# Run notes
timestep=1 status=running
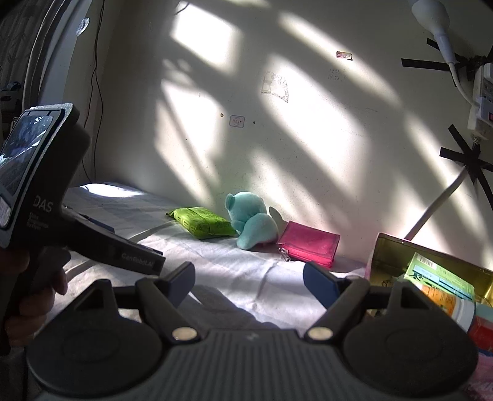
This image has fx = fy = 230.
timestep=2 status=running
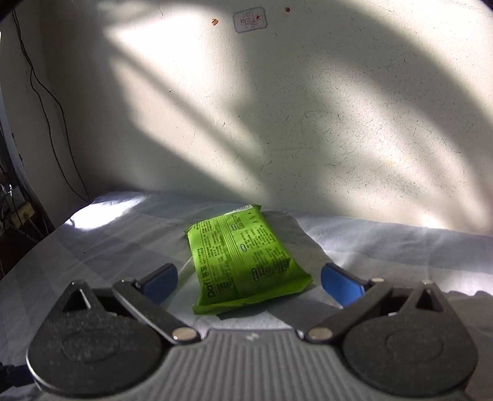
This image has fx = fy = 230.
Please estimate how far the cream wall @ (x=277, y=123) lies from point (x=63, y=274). About 13.2 inches
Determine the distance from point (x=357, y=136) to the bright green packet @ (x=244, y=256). About 5.9 inches
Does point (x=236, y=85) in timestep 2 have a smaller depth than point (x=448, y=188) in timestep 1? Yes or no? Yes
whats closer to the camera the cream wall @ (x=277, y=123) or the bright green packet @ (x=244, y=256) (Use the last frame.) The bright green packet
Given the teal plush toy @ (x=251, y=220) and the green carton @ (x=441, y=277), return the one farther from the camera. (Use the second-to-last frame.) The teal plush toy
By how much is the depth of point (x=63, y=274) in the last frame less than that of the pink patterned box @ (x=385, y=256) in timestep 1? 6.2 inches
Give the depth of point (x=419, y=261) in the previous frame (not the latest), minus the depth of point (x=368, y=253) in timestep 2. 3.1 inches
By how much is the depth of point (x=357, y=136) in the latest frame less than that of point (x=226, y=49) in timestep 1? 9.0 inches
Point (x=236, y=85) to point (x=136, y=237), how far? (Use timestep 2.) About 8.7 inches
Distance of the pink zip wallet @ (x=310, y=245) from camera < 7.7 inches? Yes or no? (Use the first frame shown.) No
